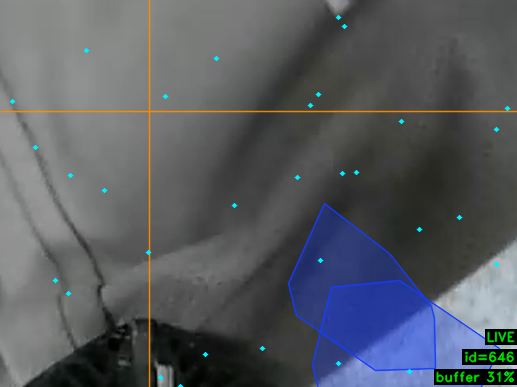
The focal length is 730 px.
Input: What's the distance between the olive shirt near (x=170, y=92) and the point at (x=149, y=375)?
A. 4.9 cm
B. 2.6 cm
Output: A
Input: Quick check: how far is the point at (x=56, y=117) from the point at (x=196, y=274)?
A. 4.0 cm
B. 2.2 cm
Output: A
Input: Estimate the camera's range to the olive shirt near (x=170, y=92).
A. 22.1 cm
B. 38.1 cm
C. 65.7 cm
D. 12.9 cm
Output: D
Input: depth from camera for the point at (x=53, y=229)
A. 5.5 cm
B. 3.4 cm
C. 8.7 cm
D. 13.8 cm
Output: D
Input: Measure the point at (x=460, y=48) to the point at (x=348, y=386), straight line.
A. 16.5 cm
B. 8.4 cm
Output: B
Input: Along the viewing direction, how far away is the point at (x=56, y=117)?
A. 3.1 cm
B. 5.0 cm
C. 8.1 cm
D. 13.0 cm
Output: D
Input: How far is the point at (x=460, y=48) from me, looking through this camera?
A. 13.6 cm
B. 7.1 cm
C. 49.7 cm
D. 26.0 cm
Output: A
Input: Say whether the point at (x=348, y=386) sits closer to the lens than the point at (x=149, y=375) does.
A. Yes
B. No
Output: B
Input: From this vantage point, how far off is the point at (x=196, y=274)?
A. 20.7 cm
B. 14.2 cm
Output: B
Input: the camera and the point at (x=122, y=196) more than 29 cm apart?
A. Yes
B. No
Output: B
